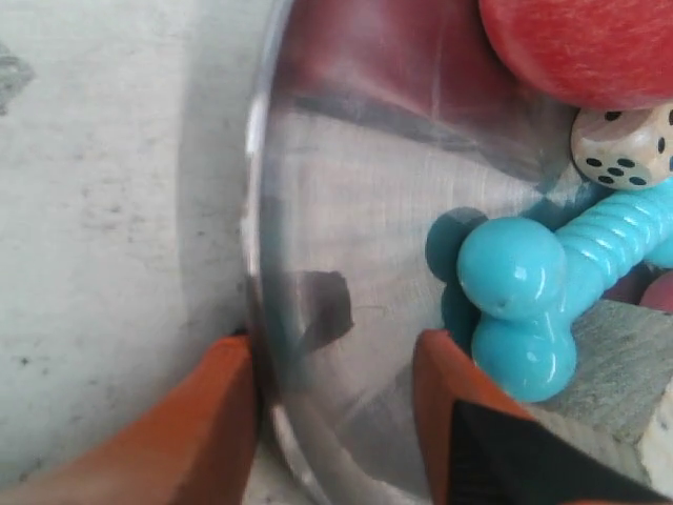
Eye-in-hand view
Prompt: Does the red ball @ (592,53) fall outside a 20 centimeters radius around the gripper's fingertips? (Y/N)
Response: N

Prompt: Is the die @ (623,147) located at a straight-line distance greater than 30 centimeters from the gripper's fingertips? (Y/N)
Response: N

